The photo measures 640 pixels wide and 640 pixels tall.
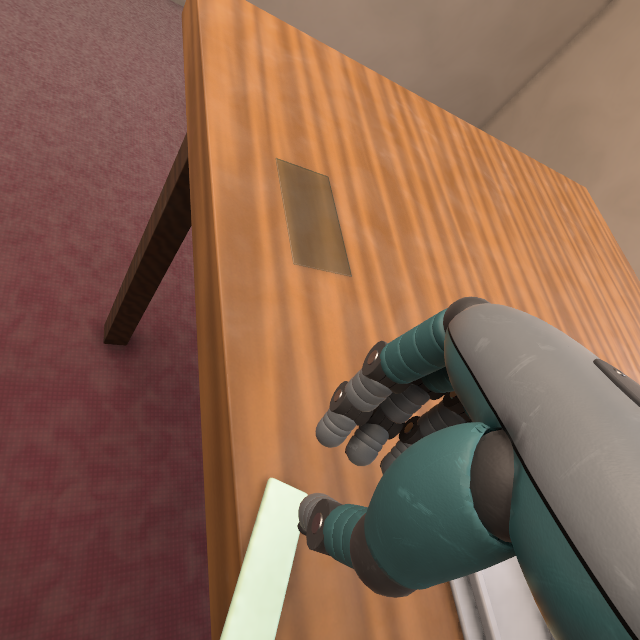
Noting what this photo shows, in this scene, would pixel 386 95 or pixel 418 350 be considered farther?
pixel 386 95

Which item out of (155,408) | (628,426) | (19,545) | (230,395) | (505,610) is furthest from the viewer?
(155,408)

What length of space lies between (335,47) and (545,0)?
0.977m

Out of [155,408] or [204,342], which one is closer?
[204,342]

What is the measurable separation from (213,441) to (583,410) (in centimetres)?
24.6

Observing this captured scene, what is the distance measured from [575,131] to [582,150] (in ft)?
0.377

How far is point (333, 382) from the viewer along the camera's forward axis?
1.089 ft

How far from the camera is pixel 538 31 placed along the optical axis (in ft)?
7.197

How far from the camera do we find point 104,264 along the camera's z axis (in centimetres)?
111.7

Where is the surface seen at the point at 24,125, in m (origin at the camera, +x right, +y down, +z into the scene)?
(-0.770, -0.507, 1.180)

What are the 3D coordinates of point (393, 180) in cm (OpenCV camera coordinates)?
(8.5, -16.1, 52.4)

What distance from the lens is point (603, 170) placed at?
2058mm

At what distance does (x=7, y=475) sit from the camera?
2.686ft

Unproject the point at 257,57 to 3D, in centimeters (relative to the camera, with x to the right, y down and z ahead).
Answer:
(-6.8, -28.3, 48.9)

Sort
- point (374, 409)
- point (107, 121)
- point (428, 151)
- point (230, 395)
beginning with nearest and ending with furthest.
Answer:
point (374, 409)
point (230, 395)
point (428, 151)
point (107, 121)

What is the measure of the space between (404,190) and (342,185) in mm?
101

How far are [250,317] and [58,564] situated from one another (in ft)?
2.515

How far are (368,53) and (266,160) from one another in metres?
2.084

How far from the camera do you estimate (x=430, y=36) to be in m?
2.126

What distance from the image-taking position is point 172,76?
1.597 m

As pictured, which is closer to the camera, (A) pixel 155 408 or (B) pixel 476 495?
(B) pixel 476 495

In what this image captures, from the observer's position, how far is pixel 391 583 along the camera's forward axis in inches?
4.49

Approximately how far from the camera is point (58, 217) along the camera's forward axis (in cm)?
111.0
